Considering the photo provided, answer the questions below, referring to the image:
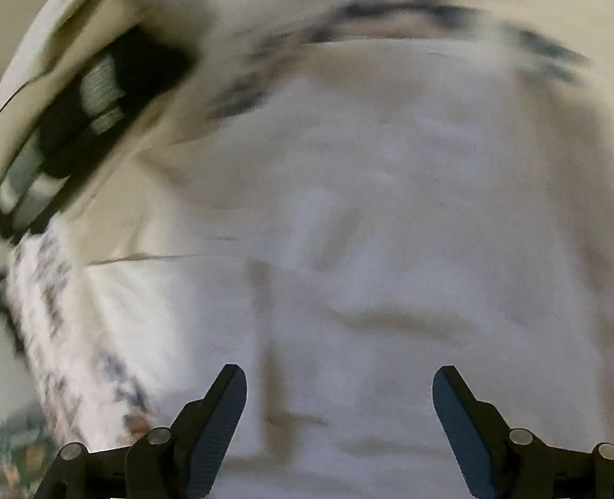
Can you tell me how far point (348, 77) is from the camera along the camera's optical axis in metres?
0.175

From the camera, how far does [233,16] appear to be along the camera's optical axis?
0.720 ft

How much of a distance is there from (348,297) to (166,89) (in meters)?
0.234

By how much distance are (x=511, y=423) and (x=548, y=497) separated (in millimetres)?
112

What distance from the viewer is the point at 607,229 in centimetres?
10.7

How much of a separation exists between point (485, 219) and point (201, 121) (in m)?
0.208

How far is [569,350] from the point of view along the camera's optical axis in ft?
0.379

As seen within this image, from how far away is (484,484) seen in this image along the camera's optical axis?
0.175 ft

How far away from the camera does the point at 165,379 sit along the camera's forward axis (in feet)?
0.831

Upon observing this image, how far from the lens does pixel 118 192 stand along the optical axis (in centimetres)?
29.4

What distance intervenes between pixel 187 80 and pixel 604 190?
0.994ft

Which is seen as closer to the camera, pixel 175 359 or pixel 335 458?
pixel 335 458

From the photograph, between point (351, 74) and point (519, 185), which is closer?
point (519, 185)

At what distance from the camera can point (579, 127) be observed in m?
0.113

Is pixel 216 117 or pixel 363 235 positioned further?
pixel 216 117

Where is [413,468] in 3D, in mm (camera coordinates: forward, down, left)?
(148, 123, -58)

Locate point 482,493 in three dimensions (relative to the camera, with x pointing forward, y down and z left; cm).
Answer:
(5.4, 5.8, -4.1)
